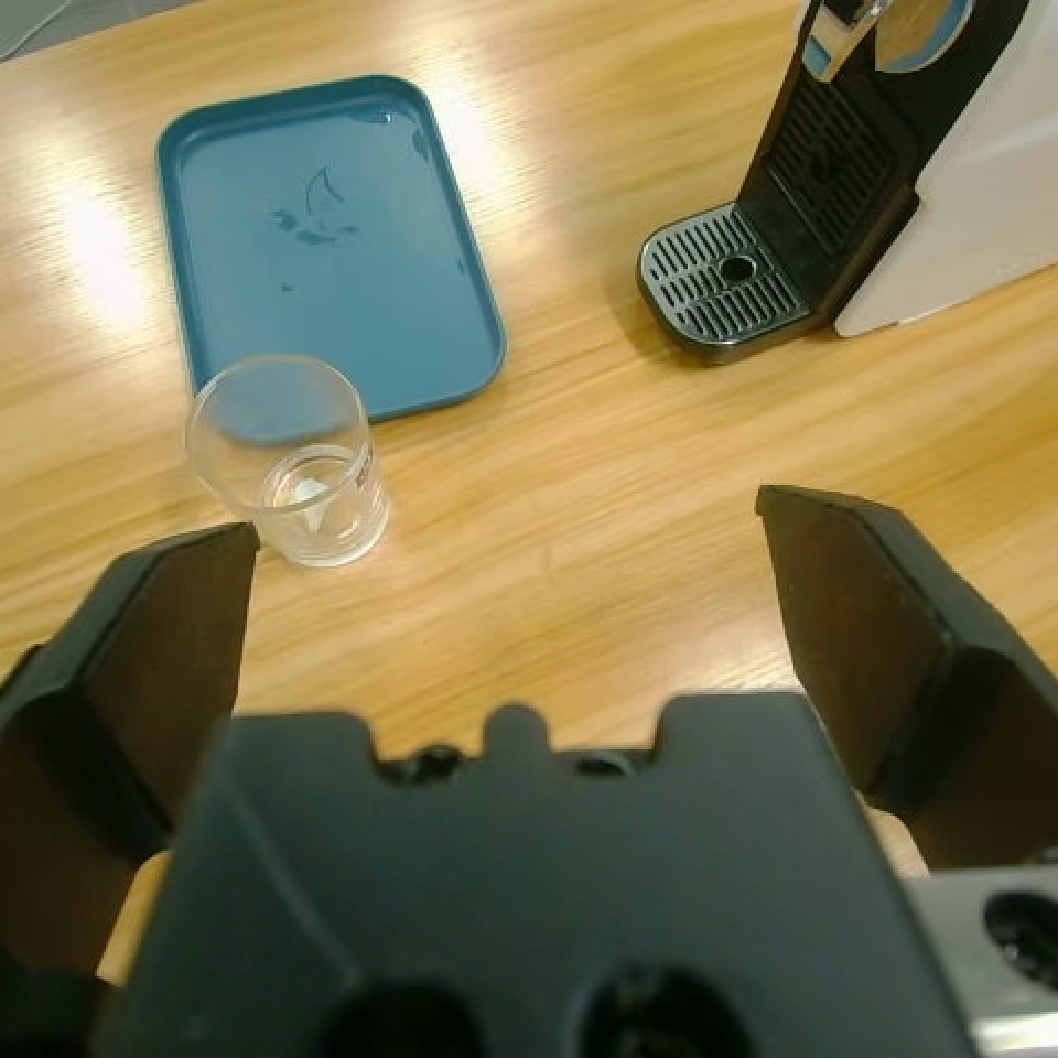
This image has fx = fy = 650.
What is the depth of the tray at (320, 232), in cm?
37.5
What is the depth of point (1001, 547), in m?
0.343
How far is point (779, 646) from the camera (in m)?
0.326
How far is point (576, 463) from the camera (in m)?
0.353
